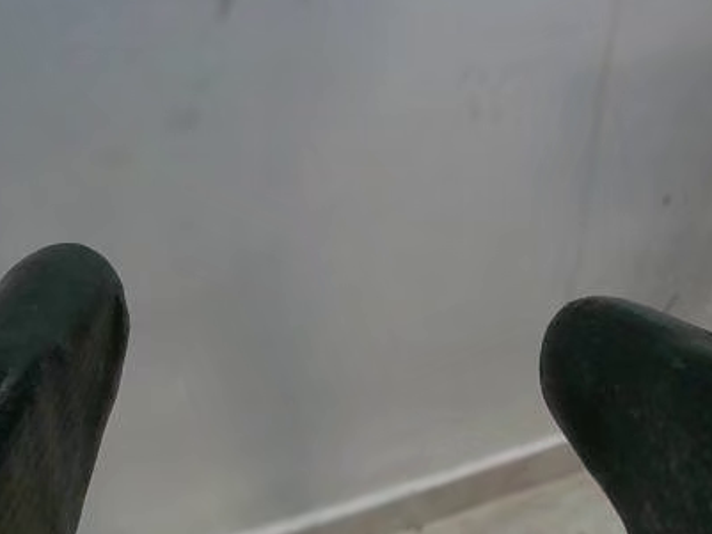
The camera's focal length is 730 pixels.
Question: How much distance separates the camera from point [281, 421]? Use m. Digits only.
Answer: 0.901

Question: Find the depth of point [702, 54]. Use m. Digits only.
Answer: 0.896

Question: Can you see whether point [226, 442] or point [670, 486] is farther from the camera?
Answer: point [226, 442]

